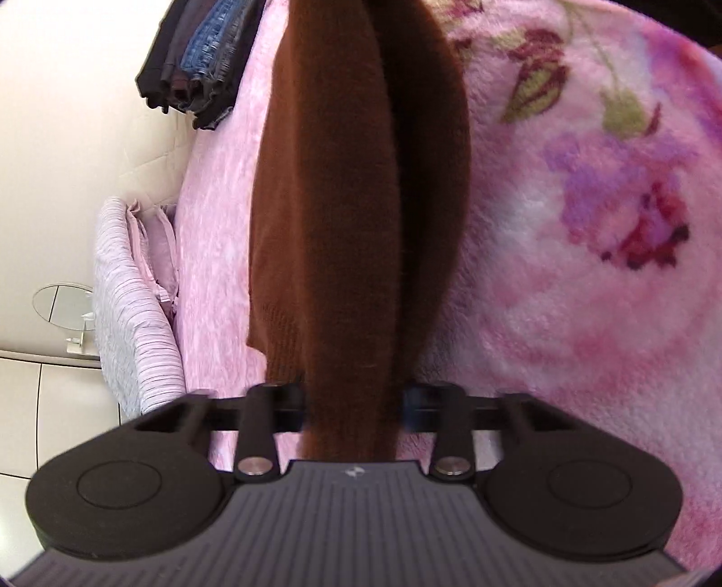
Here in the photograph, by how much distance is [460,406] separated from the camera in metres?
0.085

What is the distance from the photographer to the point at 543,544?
0.036m

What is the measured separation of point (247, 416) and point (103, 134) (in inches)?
48.74

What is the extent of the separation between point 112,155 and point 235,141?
77.1 cm

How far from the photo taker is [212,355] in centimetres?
48.9

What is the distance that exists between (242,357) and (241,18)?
663mm

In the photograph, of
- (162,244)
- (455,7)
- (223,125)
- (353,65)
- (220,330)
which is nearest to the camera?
(353,65)

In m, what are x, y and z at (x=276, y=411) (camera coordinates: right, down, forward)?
(-0.023, 0.037, 0.095)

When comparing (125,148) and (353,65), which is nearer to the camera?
(353,65)

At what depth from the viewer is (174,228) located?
3.395ft

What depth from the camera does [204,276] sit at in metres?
0.578

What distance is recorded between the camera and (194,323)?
2.067ft

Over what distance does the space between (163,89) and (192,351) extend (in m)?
0.532

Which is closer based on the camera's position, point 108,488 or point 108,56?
point 108,488

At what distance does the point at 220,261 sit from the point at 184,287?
14.58 inches

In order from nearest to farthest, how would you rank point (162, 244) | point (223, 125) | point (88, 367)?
point (223, 125) < point (162, 244) < point (88, 367)

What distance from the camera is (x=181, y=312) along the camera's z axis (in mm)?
782

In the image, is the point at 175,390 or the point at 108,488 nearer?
the point at 108,488

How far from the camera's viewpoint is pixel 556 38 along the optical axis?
8.3 cm

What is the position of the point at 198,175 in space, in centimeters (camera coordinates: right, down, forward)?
(-42.2, -30.8, 81.1)

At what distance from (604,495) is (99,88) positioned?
1.318 meters

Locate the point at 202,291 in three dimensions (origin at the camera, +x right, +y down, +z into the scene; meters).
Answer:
(-0.277, 0.005, 0.577)

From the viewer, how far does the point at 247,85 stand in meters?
0.488
